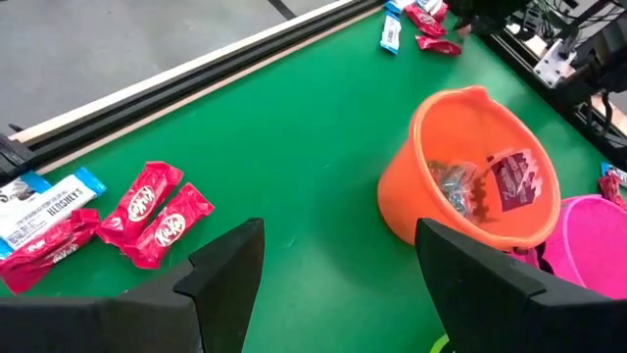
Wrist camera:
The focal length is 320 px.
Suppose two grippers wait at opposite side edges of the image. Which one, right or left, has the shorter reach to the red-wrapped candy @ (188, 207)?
left

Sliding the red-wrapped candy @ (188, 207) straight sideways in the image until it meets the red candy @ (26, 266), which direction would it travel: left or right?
left

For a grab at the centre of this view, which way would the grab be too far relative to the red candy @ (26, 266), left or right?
right

